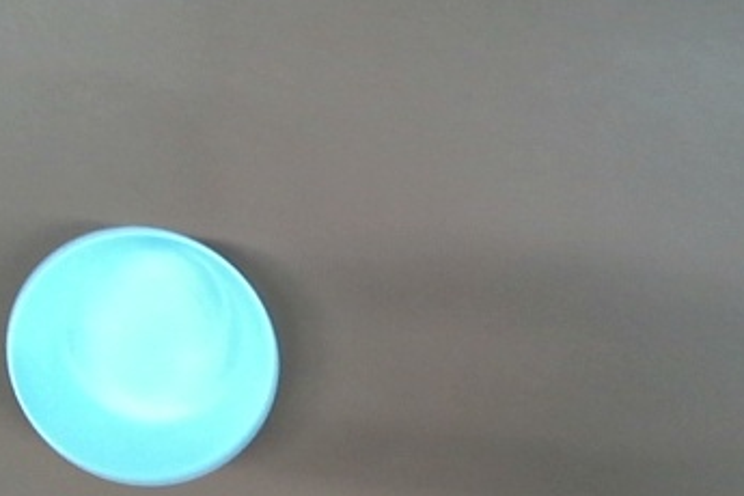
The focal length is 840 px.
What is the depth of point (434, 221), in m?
0.400
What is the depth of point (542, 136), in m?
0.389
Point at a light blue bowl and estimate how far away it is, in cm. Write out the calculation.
Location: (141, 337)
Endpoints: (7, 355), (277, 355)
Span in the image = 277 - 7 = 270 px
Physical span ≈ 12.1 cm
Distance = focal length × physical span / span in the image = 840 × 12.1 / 270 = 37.6 cm
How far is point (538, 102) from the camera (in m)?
0.384
